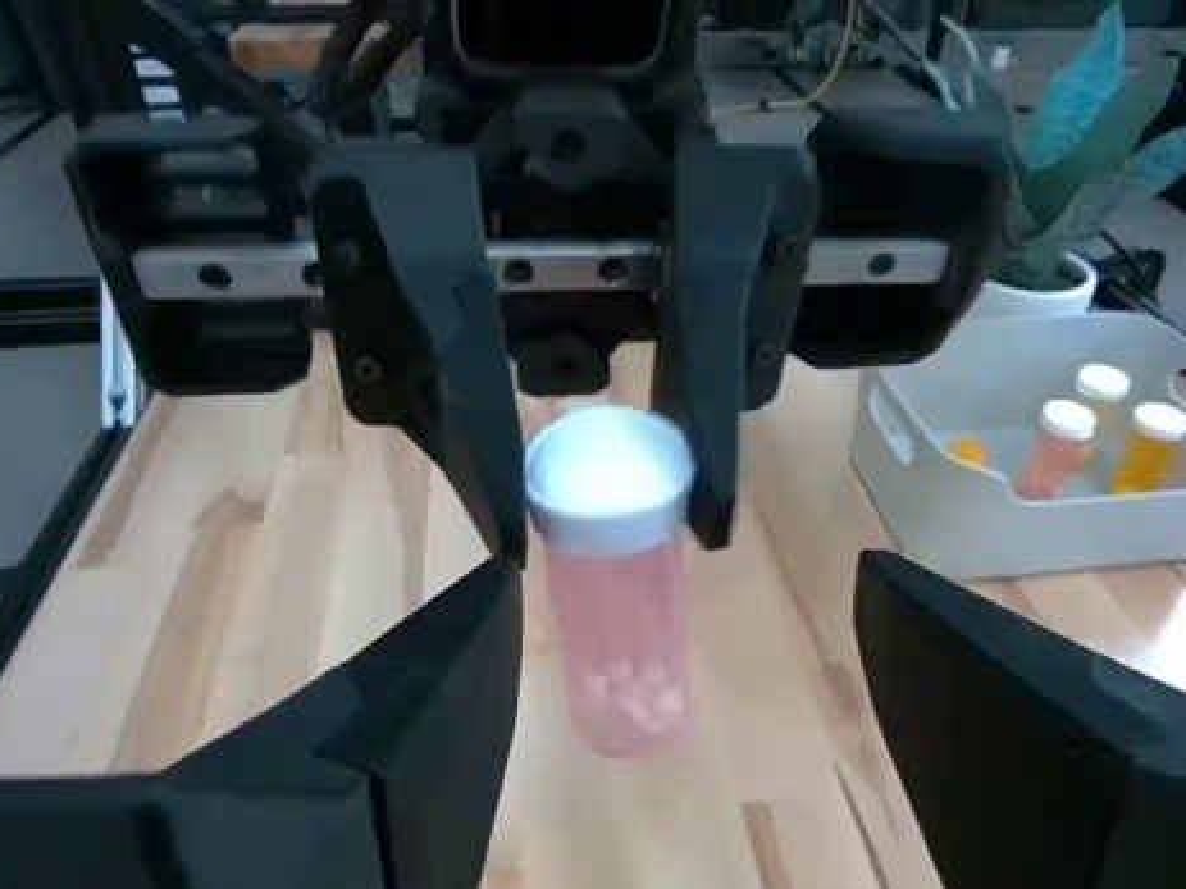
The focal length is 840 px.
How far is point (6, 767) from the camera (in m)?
0.338
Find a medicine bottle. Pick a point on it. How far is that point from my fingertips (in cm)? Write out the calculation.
Where the fingertips would meet: at (708, 598), depth ≈ 10.9 cm
Medicine bottle: at (613, 611), depth ≈ 11.9 cm
Ahead = object depth - fingertip depth = 11.9 - 10.9 = 1.0 cm
Right of the fingertips ≈ -1.3 cm
Down from the fingertips ≈ 0.3 cm
Distance = sqrt(ahead^2 + right^2 + down^2) = sqrt(1.0^2 + (-1.3)^2 + 0.3^2) = 1.7 cm
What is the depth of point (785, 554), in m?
0.444
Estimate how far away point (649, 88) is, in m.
0.174
